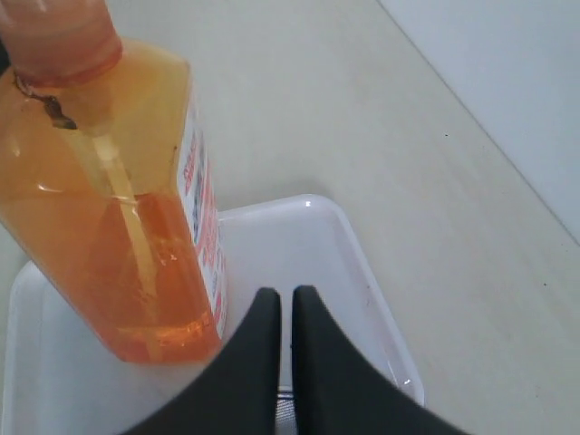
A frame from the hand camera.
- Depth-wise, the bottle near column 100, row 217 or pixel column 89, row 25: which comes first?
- Pixel column 89, row 25
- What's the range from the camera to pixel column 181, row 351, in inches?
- 11.5 inches
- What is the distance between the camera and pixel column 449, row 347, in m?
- 0.325 metres
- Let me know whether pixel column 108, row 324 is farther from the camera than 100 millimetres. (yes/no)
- Yes
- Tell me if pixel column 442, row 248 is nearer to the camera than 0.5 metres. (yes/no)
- Yes
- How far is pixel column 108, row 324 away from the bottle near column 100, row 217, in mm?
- 95 millimetres
